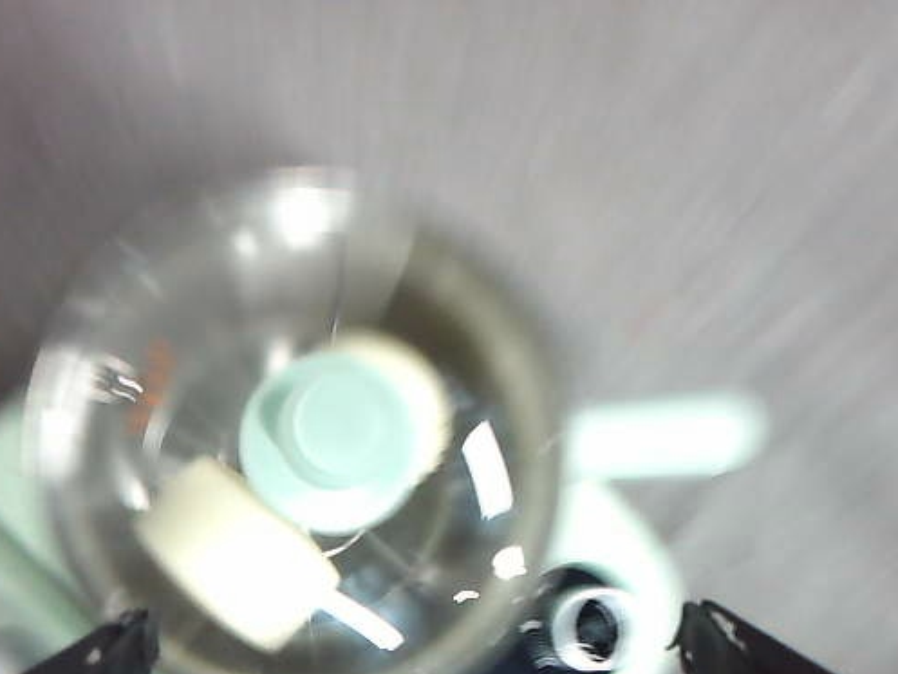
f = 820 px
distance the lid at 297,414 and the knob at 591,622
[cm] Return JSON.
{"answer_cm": 17.6}
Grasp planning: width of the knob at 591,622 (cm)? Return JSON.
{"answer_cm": 3.3}
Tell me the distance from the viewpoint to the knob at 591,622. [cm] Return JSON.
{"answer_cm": 32.1}
